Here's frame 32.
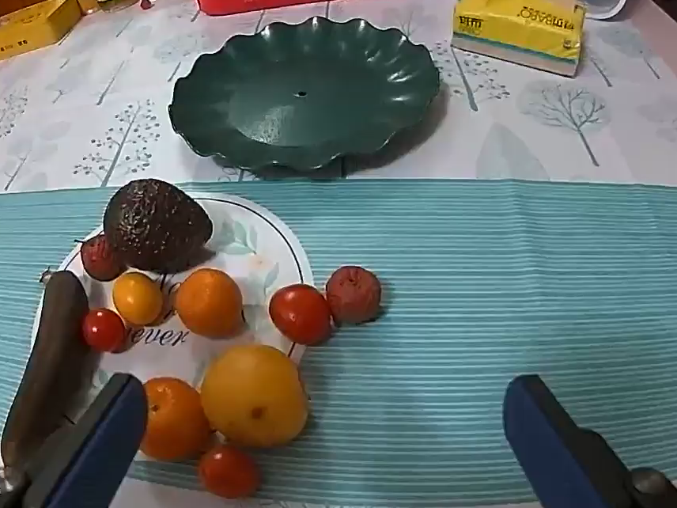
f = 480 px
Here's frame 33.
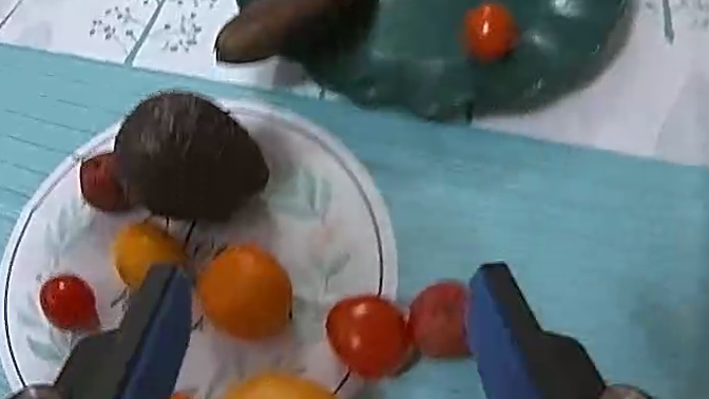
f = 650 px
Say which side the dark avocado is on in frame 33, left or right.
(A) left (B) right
(A) left
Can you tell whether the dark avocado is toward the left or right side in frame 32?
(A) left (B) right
(A) left
